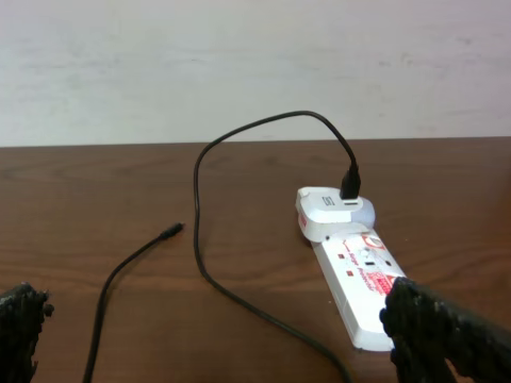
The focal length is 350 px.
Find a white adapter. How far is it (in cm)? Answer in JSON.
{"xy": [361, 269], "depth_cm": 30.6}
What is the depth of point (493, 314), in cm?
29.1
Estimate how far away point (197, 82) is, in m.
0.57
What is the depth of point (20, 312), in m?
0.08
